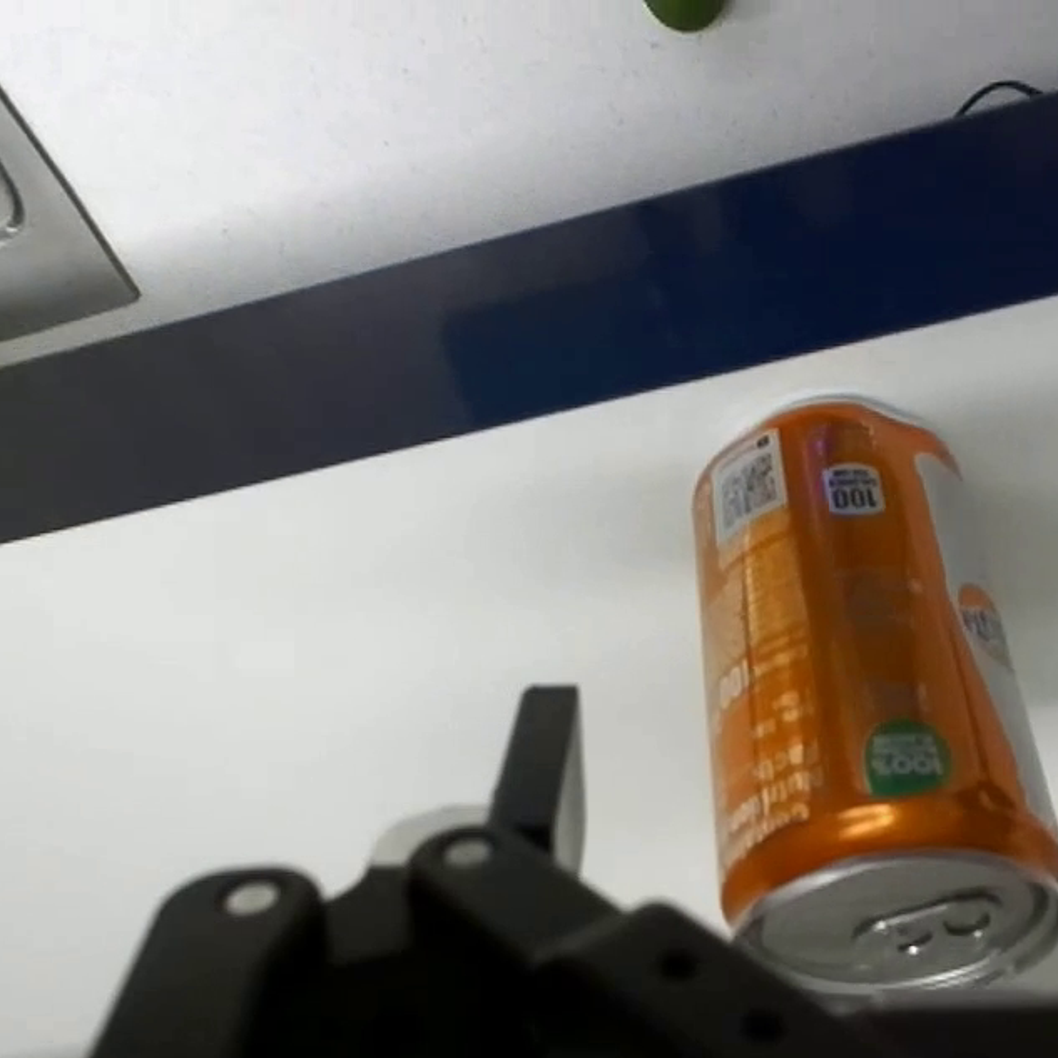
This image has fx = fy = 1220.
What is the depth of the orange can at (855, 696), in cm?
21.6
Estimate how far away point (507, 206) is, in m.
0.93
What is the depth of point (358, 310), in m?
0.29
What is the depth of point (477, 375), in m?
0.26
